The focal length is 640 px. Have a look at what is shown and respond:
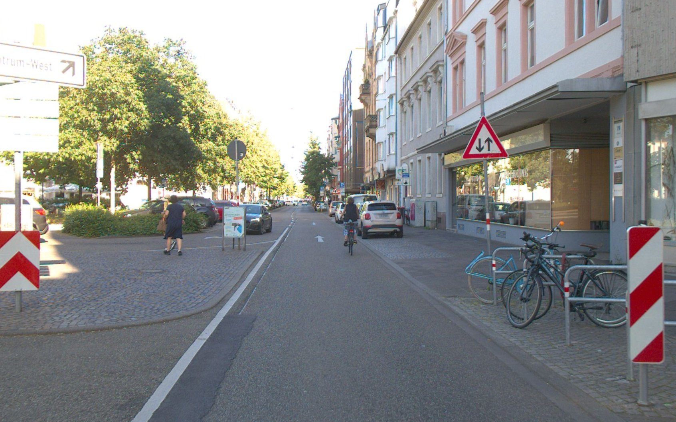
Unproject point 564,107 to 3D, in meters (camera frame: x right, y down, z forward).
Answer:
(5.52, -2.41, 15.69)

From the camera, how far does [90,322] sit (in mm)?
8316

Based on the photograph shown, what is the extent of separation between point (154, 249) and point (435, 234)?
1321cm

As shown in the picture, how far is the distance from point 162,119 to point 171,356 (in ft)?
93.8

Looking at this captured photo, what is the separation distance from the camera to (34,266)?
8.48 meters

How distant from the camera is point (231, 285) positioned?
11.9 metres

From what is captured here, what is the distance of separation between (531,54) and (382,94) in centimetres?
3595

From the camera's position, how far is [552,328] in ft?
26.3

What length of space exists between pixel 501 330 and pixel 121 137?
26547 mm

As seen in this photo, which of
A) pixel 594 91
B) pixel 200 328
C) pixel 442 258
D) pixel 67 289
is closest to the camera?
pixel 200 328

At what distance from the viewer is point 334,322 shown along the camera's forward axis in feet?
28.0

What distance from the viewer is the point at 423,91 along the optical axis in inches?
1491

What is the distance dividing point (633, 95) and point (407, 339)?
877 centimetres

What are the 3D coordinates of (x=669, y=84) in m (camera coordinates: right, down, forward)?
(6.39, -2.32, 12.38)

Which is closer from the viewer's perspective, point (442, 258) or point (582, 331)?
point (582, 331)

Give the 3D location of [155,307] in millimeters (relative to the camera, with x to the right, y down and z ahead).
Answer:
(-2568, 1288, 9062)

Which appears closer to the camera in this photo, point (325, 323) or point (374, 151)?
point (325, 323)

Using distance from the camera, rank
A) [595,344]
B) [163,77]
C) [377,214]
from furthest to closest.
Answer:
[163,77] > [377,214] > [595,344]

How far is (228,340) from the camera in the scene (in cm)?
719

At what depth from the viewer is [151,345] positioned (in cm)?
694

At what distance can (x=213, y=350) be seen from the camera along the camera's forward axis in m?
6.76

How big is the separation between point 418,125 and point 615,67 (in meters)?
25.3

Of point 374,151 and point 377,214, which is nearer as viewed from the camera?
point 377,214
